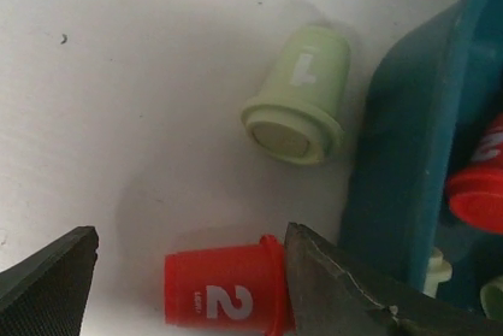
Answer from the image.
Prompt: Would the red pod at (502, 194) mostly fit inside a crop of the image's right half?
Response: yes

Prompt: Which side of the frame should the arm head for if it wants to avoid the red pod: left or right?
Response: left

